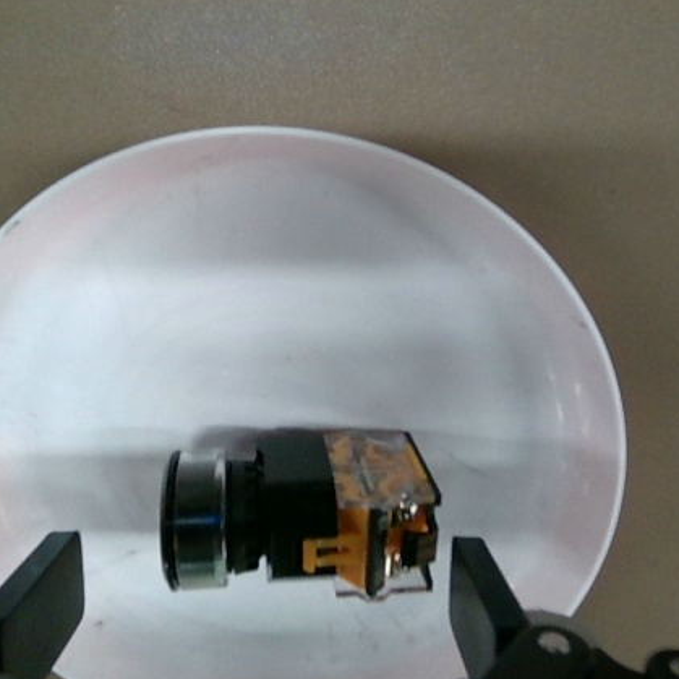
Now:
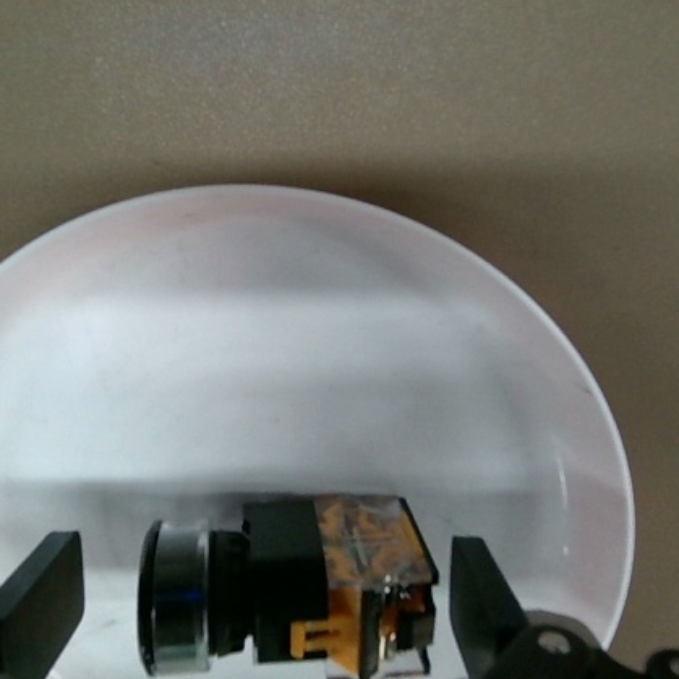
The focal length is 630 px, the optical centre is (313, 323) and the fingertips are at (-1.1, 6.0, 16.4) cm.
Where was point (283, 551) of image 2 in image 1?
[295, 476]
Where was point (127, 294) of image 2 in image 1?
[145, 237]
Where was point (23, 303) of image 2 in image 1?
[47, 245]
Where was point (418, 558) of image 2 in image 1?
[422, 482]
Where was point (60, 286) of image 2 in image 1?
[82, 228]
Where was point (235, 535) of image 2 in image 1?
[250, 464]
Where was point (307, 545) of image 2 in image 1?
[317, 471]
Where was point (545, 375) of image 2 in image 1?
[545, 313]
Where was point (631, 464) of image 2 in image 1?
[624, 402]
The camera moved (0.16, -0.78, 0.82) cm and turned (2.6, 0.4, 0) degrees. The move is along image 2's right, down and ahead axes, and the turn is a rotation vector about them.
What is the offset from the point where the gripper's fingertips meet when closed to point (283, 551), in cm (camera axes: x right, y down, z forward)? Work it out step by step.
Match in image 1: (295, 476)
Lens distortion: small
With the camera's turn undone = (295, 476) rotated by (-2.6, -0.4, 0) degrees = (290, 507)
Shift in y = 507 - 551 = -44 px
Pixels from centre = 507 - 323 = 184 px
Depth = (focal length * move down - pixels from centre * move ahead) / shift = (630 * (-0.78) - 184 * 0.82) / (-44) = (-491.4 - 150.88) / (-44) = -642.28 / (-44) = 14.6 cm
Right of the camera = (x - centre x) * depth / focal length = (283 - 313) * 14.6 / 630 = -0.7 cm
Down from the camera = (y - centre y) * depth / focal length = (551 - 323) * 14.6 / 630 = 5.3 cm
From the fingertips = (right, down, depth) - fingertips = (-0.7, 5.3, 14.6) - (-1.1, 6.0, 16.4) = (0.4, -0.7, -1.8) cm
Between the fingers? yes
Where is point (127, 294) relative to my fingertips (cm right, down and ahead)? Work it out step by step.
Match in image 1: (145, 237)
Lens distortion: small
With the camera's turn undone = (145, 237) rotated by (-2.6, -0.4, 0) degrees = (141, 266)
Shift in y = 266 - 294 = -28 px
Pixels from centre = 266 - 323 = -57 px
Depth = (focal length * move down - pixels from centre * move ahead) / shift = (630 * (-0.78) - (-57) * 0.82) / (-28) = (-491.4 - (-46.74)) / (-28) = -444.66 / (-28) = 15.9 cm
Right of the camera = (x - centre x) * depth / focal length = (127 - 313) * 15.9 / 630 = -4.7 cm
Down from the camera = (y - centre y) * depth / focal length = (294 - 323) * 15.9 / 630 = -0.7 cm
From the fingertips = (right, down, depth) - fingertips = (-4.7, -0.7, 15.9) - (-1.1, 6.0, 16.4) = (-3.6, -6.7, -0.5) cm
Between the fingers? no
